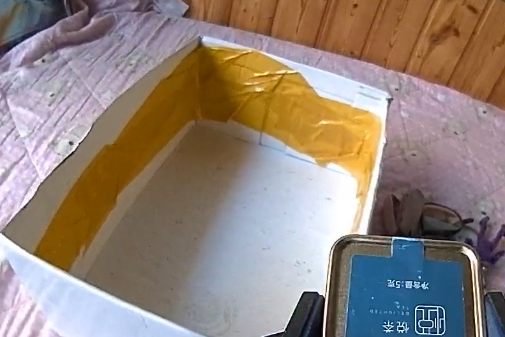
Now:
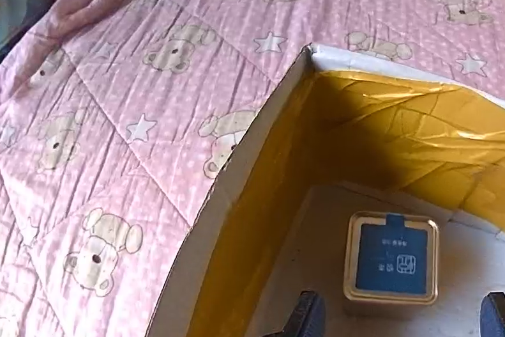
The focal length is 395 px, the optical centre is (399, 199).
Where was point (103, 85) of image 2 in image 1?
[86, 73]
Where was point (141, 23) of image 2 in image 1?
[111, 48]
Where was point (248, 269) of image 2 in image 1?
[162, 122]
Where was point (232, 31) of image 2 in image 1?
hidden
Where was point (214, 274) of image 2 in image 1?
[153, 100]
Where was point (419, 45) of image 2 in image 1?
hidden
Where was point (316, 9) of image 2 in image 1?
hidden
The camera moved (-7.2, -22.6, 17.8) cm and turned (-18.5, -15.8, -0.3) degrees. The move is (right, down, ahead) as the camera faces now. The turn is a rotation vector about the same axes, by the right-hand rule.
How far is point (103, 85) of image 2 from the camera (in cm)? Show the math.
Match in image 1: (86, 73)
Lens distortion: too large to triangulate
Estimated depth ~ 26.7 cm
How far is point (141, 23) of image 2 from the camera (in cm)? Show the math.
Match in image 1: (111, 48)
Lens distortion: too large to triangulate
Estimated depth ~ 30.1 cm
